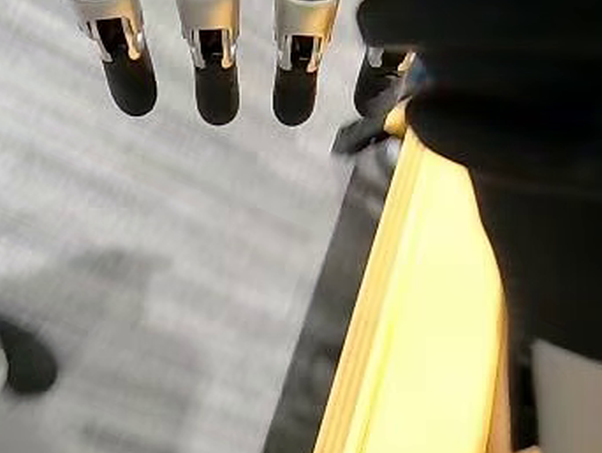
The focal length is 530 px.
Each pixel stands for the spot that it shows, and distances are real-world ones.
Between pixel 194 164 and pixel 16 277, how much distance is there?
9.06 inches

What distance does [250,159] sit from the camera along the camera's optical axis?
678 millimetres

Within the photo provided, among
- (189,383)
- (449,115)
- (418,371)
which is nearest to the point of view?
(449,115)

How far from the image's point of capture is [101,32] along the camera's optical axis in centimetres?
13.6

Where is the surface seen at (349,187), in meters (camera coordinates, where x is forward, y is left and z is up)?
(0.757, -0.068, 0.055)

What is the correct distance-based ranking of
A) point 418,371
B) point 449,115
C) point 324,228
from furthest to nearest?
point 324,228, point 418,371, point 449,115

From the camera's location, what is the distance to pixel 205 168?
25.33 inches

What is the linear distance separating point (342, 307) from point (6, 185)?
43.6cm

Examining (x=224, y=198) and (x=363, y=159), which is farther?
(x=363, y=159)

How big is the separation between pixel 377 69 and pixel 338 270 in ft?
1.96

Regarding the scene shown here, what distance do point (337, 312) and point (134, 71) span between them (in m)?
0.60

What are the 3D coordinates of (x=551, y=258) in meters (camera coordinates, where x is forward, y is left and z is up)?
(0.058, -0.026, -0.003)

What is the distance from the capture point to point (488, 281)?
0.58 meters

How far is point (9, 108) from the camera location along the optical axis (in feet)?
1.78

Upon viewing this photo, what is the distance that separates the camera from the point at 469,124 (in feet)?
0.19

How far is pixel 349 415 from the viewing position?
0.49 m

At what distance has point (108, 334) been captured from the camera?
568 millimetres

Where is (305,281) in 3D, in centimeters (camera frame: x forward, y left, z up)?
(70.1, -0.5, -7.1)

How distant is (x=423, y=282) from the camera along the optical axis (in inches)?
21.44

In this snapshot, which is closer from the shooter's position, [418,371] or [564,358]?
[564,358]

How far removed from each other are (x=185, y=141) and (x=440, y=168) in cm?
29.8

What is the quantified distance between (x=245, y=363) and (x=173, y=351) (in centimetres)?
9.2

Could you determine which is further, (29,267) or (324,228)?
(324,228)
